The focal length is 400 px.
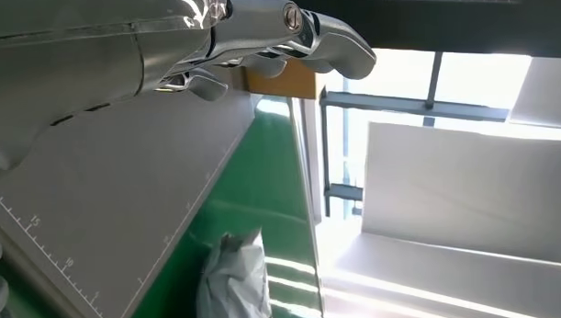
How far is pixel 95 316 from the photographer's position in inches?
11.26

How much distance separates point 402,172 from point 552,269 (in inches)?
61.58

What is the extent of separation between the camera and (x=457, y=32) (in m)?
0.348

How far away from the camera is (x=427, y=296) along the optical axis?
3.537 meters

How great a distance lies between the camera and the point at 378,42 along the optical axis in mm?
376

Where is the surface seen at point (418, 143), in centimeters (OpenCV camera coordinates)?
(106.9, -11.6, 310.6)

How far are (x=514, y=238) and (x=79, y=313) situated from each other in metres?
3.717

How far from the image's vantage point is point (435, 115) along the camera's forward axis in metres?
2.960

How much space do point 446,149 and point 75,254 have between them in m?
3.119

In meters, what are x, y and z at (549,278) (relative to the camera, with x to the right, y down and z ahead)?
(2.287, 1.013, 3.374)

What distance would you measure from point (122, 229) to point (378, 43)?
0.279m

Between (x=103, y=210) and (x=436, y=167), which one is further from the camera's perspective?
(x=436, y=167)

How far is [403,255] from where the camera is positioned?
3741mm

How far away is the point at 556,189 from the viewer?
114.79 inches

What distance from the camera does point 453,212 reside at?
11.015 ft

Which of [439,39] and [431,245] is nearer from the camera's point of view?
[439,39]

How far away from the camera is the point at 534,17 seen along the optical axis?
323 millimetres

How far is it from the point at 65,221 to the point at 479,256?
3.938m

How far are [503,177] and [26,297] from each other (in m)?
3.318

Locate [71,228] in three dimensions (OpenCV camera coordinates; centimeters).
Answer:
(-13.9, 4.6, 25.7)

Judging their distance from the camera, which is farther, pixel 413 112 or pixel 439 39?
pixel 413 112
